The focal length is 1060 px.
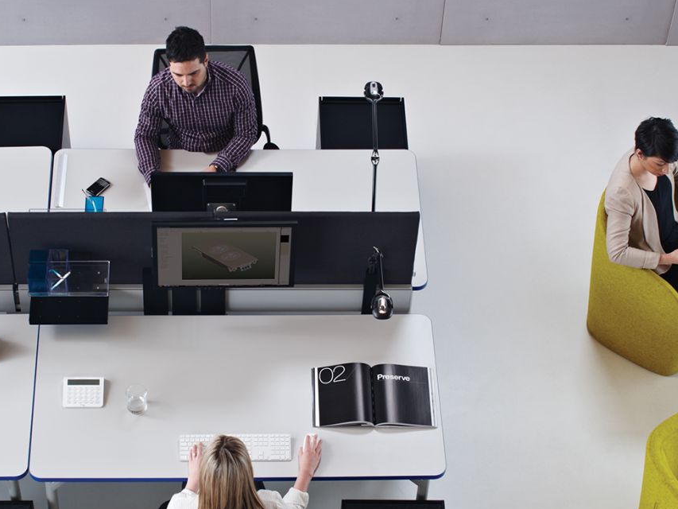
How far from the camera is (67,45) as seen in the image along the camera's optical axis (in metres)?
5.92

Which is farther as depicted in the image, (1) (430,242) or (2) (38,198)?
(1) (430,242)

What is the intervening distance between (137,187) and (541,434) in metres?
1.91

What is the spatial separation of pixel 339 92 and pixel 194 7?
931mm

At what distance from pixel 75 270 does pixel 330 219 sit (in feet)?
2.98

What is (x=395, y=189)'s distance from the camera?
4289 millimetres

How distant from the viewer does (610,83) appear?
19.8 ft

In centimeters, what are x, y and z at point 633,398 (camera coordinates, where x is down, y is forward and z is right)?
(60, 450, 121)

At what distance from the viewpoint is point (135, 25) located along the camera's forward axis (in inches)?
232

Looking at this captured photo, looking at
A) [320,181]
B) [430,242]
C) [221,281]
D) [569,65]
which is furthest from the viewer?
[569,65]

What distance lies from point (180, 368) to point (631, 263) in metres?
1.83

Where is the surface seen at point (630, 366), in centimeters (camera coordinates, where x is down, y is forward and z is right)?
(48, 463, 123)

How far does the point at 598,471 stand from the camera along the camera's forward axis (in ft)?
13.8

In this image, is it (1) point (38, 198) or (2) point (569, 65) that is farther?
(2) point (569, 65)

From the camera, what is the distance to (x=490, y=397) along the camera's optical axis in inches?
175

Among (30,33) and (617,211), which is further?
(30,33)

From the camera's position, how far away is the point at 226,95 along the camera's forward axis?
13.9 feet

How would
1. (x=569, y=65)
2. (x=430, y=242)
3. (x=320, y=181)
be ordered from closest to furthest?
(x=320, y=181), (x=430, y=242), (x=569, y=65)

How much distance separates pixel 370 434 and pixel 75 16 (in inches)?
134

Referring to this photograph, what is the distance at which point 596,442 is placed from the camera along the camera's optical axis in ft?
14.1

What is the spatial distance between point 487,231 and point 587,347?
793 millimetres

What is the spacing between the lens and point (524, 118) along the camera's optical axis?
19.0 feet

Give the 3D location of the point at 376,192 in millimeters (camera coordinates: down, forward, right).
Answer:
(-247, 4265, 145)
